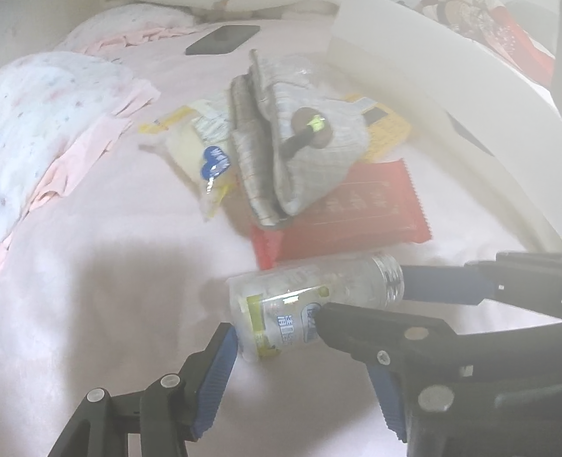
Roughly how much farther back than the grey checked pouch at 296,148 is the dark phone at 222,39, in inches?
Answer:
10.5
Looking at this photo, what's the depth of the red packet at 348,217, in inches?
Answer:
6.1
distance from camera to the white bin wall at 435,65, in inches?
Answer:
6.3
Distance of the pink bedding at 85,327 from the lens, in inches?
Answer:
4.8
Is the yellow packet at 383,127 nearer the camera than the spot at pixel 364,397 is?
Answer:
No
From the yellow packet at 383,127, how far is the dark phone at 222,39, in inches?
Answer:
14.3
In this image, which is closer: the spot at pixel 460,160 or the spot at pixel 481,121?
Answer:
spot at pixel 481,121
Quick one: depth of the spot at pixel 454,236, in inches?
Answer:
6.3
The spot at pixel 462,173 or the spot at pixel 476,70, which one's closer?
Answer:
spot at pixel 476,70
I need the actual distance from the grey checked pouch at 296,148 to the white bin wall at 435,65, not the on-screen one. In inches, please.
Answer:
6.2
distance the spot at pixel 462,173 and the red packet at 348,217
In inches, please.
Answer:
5.5
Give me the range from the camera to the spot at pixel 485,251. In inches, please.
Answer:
6.1
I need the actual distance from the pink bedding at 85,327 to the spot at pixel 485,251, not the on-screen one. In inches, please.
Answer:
10.8
